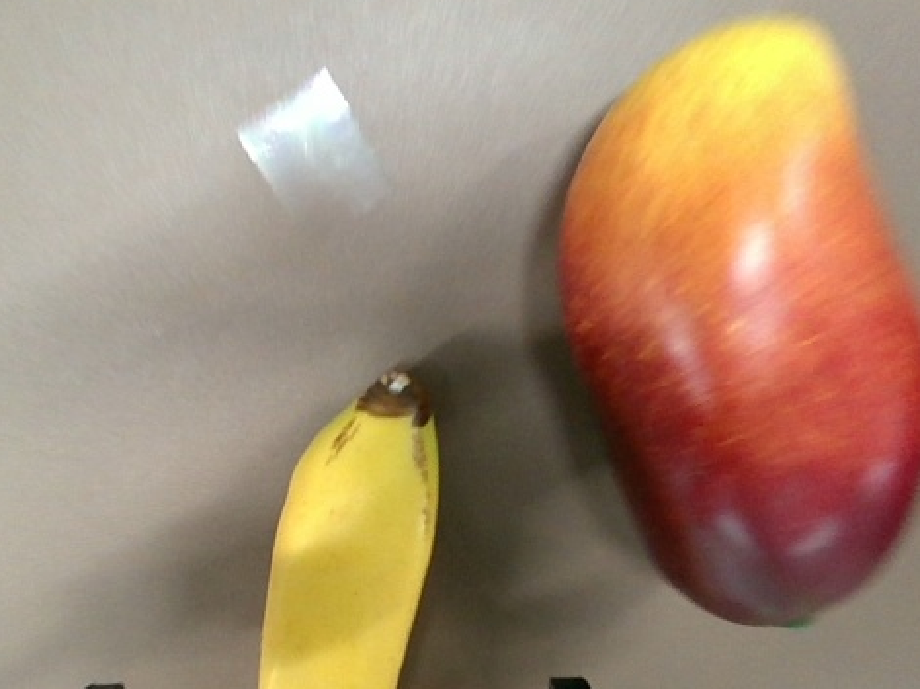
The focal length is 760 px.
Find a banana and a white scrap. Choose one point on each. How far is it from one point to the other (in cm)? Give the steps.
Banana: at (346, 623), depth ~ 16.5 cm
White scrap: at (315, 135), depth ~ 16.7 cm
Difference across the image ~ 10.8 cm
Depth difference = 16.7 - 16.5 = 0.2 cm
Straight-line distance = sqrt(difference across the image**2 + depth difference**2) = sqrt(10.8**2 + 0.2**2) = 10.8 cm
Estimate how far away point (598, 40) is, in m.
0.16
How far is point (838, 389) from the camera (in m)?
0.13
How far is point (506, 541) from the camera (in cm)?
19.8
